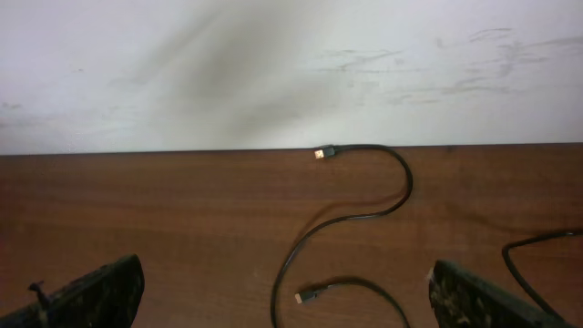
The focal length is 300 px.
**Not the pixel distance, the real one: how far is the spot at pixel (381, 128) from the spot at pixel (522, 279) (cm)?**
24.4 cm

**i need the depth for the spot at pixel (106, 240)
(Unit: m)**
0.530 m

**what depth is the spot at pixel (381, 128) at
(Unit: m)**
0.407 m

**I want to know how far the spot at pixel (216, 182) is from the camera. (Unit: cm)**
51.3 cm

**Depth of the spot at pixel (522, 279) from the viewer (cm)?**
34.4 cm

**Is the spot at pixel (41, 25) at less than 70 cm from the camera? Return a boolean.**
True

